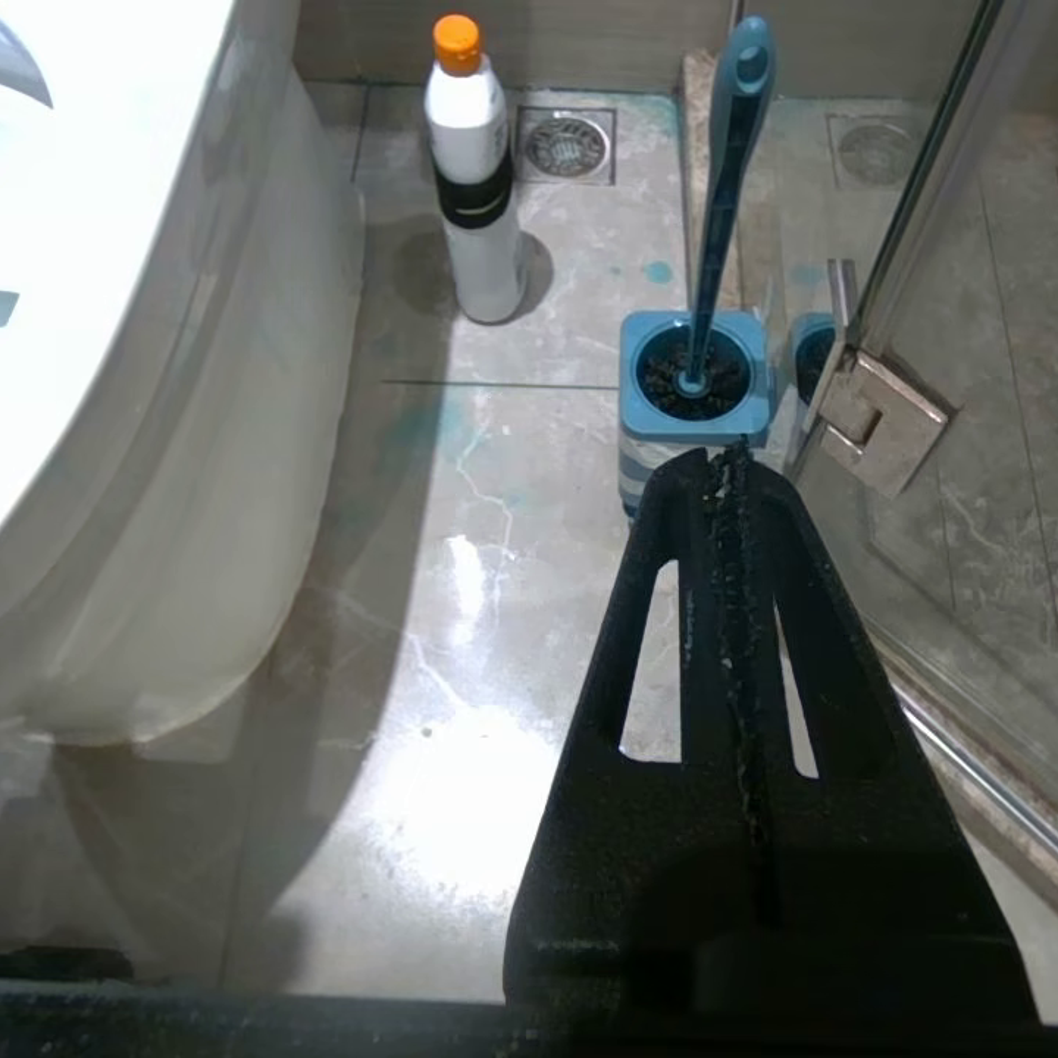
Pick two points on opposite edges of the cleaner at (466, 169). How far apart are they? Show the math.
Real size ~ 5.4 cm
Edge pixels: (437, 174), (511, 163)
Size in pixels = sqrt((511 - 437)**2 + (174 - 163)**2) = 75 px
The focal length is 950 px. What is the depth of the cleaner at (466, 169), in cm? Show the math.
Depth = focal length * real size / size in pixels = 950 * 5.4 / 75 = 68.4 cm
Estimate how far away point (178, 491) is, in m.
0.51
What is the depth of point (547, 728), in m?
0.69
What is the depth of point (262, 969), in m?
0.63
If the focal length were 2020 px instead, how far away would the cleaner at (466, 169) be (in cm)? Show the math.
Depth = focal length * real size / size in pixels = 2020 * 5.4 / 75 = 145.4 cm
